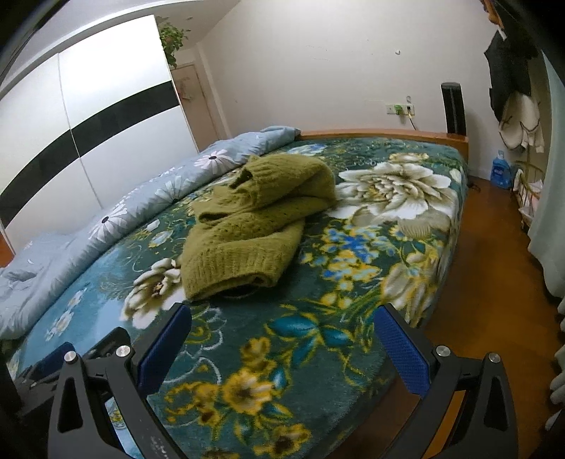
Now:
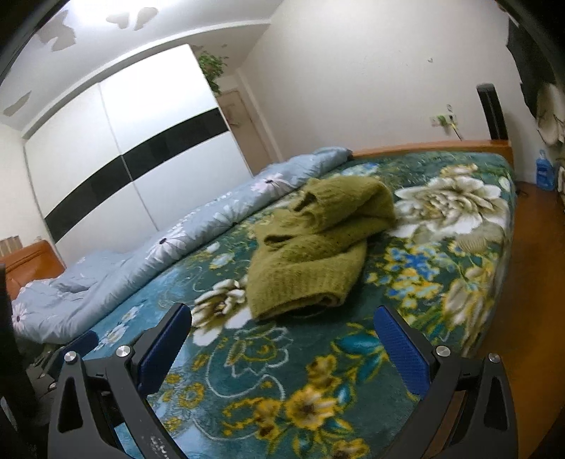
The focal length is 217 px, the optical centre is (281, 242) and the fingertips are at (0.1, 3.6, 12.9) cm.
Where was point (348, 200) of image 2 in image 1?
[285, 178]
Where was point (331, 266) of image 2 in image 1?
[264, 245]
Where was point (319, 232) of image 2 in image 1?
[253, 210]
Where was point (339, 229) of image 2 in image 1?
[275, 208]
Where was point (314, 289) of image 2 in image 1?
[245, 269]
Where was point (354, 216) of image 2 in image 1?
[292, 195]
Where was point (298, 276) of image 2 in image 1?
[229, 255]
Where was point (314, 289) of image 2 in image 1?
[244, 269]
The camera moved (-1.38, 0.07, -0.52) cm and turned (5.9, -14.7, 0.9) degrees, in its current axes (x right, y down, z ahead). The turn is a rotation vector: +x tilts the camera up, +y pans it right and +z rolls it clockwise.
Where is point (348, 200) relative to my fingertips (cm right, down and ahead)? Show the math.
Match in image 1: (285, 178)
Lens distortion: small
Without the rotation = (285, 178) rotated by (-5.9, 14.7, -0.9) degrees = (341, 199)
Disparity in x = 341 - 348 = -7 px, too small to triangulate
Depth by eye: about 27.1 cm
Right of the camera: about 8.7 cm
Down from the camera: about -5.6 cm
From the fingertips = (right, down, depth) - fingertips = (8.7, -5.6, 27.1) - (0.1, 3.6, 12.9) = (8.6, -9.2, 14.2) cm
Is that point where the fingertips would close? no
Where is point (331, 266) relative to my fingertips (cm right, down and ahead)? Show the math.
Match in image 1: (264, 245)
Lens distortion: too large to triangulate
Depth by eye: about 22.8 cm
Right of the camera = (x - centre x) * depth / focal length = (331 - 281) * 22.8 / 217 = 5.3 cm
Down from the camera = (y - centre y) * depth / focal length = (266 - 242) * 22.8 / 217 = 2.5 cm
From the fingertips = (right, down, depth) - fingertips = (5.3, 2.5, 22.8) - (0.1, 3.6, 12.9) = (5.2, -1.1, 9.9) cm
Is that point where the fingertips would close? no
